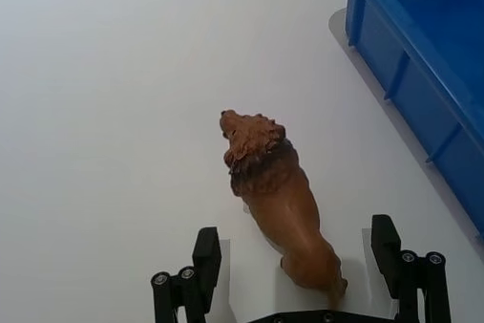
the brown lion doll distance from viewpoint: 15.0 centimeters
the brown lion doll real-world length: 7.4 centimeters
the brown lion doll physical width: 2.6 centimeters
